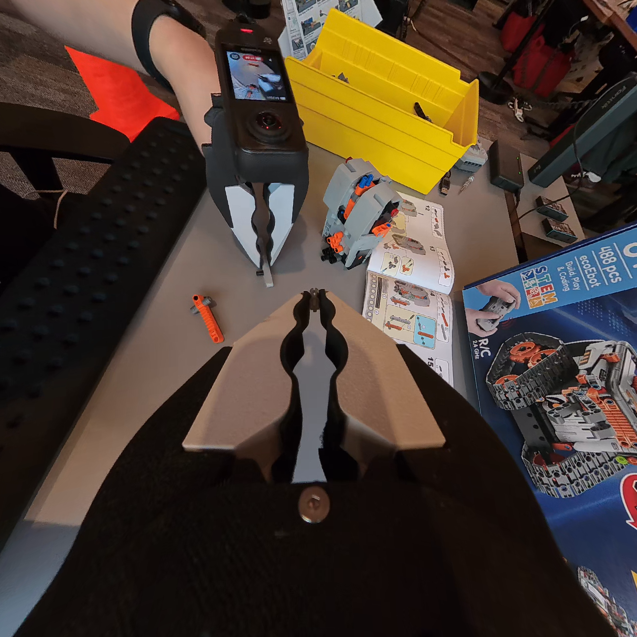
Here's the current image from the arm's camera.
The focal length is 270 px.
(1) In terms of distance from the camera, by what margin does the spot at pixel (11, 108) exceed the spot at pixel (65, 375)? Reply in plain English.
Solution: Estimated 0.218 m.
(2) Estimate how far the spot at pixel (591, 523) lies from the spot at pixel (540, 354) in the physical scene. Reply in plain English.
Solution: Approximately 0.135 m.
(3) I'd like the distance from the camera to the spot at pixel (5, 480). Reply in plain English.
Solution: 0.183 m.
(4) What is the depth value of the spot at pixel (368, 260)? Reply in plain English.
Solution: Looks like 0.371 m.
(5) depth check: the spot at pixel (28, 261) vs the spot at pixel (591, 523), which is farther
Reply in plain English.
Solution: Farther: the spot at pixel (28, 261)
